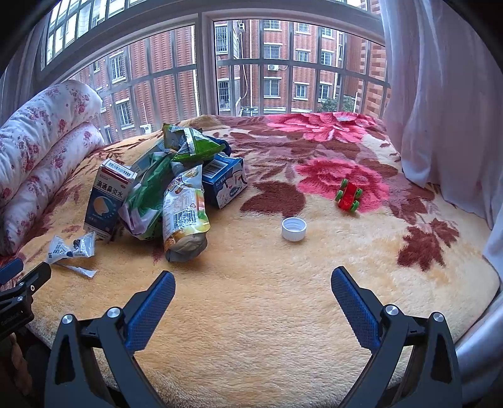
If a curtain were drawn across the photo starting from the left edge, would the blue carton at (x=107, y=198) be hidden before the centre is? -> yes
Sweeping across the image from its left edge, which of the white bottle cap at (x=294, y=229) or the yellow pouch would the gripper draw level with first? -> the yellow pouch
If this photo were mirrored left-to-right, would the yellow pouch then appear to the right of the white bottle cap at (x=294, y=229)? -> yes
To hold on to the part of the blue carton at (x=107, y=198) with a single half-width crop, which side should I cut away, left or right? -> right
